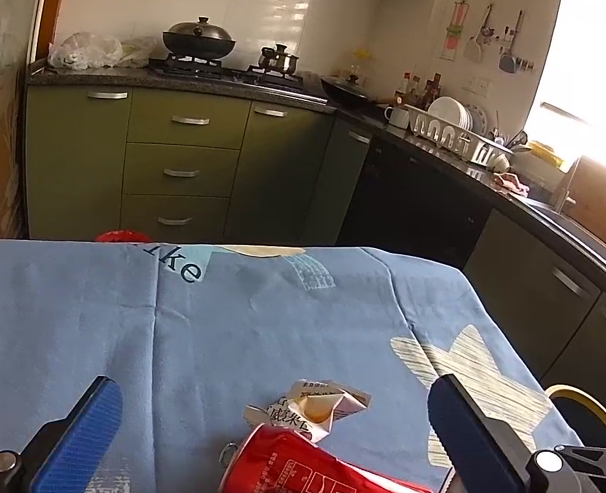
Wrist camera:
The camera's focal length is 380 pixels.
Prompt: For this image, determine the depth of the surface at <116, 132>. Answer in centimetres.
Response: 123.8 cm

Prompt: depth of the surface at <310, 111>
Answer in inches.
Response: 61.1 in

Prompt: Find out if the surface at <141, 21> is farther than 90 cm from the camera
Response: yes

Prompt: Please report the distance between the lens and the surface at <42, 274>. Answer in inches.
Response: 11.1 in

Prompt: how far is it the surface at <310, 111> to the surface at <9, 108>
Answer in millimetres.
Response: 1178 mm

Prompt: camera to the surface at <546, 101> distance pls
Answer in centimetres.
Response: 130.0 cm

